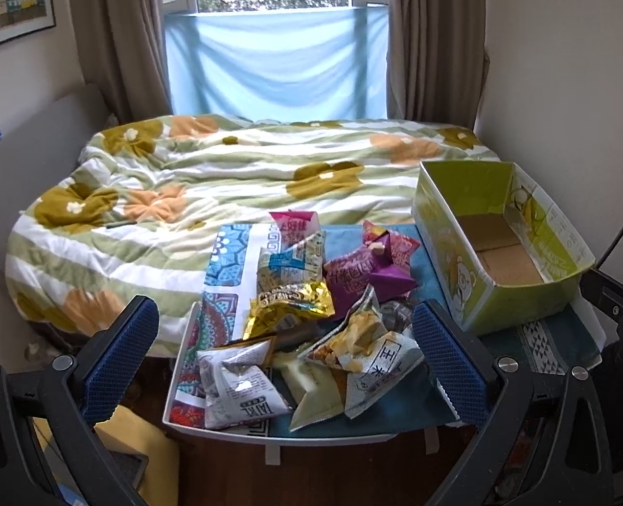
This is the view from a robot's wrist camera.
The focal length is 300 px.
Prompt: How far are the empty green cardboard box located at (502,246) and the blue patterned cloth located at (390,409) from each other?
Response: 382 mm

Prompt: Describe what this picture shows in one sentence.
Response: Two black gripper fingers with blue pads are in front of a small table holding a pile of snack packets and an open green box, with a bed and a window behind.

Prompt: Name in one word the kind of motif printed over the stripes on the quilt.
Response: Flowers

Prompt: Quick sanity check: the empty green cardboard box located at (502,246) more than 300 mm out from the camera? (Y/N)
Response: Y

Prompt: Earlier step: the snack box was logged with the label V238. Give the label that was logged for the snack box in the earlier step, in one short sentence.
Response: The snack box was logged with the label V238.

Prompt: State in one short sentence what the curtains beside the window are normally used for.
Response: They are used to block light and give privacy.

